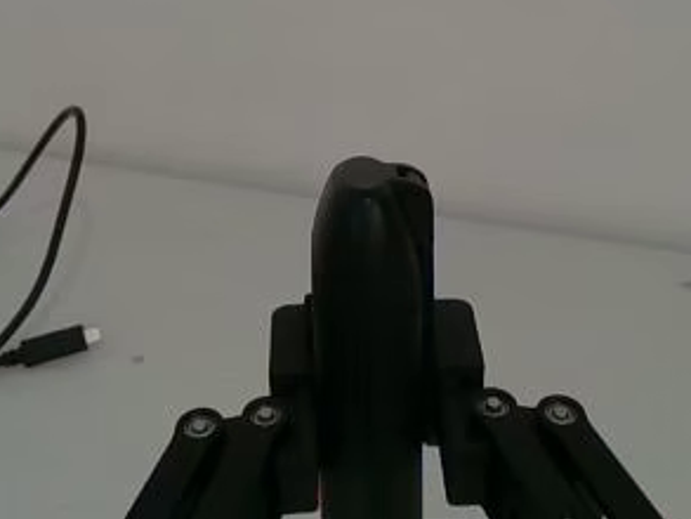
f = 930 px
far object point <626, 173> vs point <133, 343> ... point <626, 173>
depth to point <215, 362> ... 41.4 cm
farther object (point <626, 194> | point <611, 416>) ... point <626, 194>
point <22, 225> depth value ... 49.2 cm
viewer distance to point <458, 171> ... 55.1 cm
